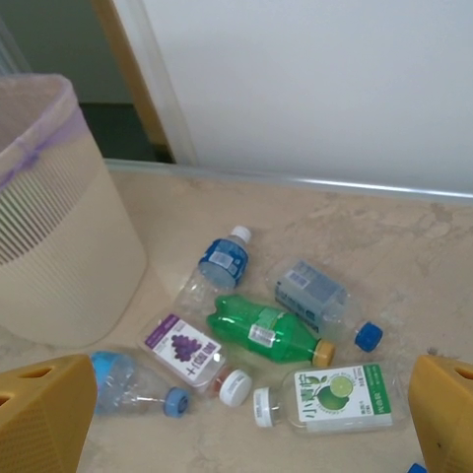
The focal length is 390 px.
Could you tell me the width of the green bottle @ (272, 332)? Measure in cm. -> 5.7 cm.
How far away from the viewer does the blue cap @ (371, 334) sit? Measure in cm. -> 44.5 cm.
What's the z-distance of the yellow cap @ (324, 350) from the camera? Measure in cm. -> 43.7 cm.
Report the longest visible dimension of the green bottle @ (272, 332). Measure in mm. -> 153 mm.
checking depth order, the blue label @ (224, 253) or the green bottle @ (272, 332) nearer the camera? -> The green bottle.
